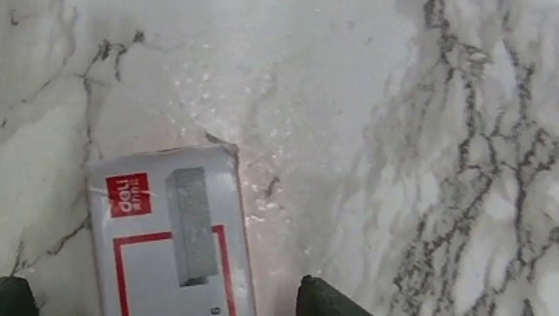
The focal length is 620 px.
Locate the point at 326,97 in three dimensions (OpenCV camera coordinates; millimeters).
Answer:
(12, -16, 176)

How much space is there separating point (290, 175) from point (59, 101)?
0.216 feet

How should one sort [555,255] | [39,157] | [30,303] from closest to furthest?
[30,303]
[39,157]
[555,255]

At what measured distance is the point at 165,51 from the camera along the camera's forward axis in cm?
17.1

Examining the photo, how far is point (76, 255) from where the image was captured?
15.5 centimetres

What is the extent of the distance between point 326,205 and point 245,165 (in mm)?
24

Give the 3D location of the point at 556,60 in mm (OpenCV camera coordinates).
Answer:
(77, -27, 191)

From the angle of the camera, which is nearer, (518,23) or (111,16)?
(111,16)

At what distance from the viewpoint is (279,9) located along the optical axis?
179 millimetres

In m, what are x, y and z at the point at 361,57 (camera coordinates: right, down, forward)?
(0.022, -0.028, 0.180)

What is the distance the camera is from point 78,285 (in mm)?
154

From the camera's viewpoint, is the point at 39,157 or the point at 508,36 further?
the point at 508,36

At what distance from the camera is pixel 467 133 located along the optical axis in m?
0.181

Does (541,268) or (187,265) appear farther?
(541,268)

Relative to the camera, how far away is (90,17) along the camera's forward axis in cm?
16.9

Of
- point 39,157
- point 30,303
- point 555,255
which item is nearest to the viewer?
point 30,303

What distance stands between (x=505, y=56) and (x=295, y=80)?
61mm

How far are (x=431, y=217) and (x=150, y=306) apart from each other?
8.1 centimetres

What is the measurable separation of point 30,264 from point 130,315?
0.034m

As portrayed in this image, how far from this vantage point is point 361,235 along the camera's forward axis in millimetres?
170

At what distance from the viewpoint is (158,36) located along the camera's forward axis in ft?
0.561

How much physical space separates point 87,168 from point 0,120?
27mm

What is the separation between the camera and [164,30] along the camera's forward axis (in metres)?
0.172
